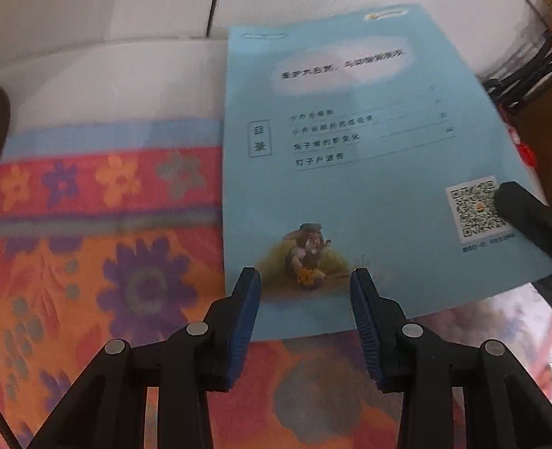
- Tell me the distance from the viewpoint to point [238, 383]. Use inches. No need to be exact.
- About 5 in from the camera.
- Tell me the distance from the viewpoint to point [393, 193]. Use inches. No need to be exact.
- About 5 in from the camera.
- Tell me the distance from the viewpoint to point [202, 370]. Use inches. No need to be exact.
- About 3 in from the camera.
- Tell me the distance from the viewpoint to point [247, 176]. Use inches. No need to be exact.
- About 6 in from the camera.
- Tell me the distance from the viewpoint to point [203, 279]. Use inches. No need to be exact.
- About 5 in from the camera.
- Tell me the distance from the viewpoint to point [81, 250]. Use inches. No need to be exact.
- About 5 in from the camera.
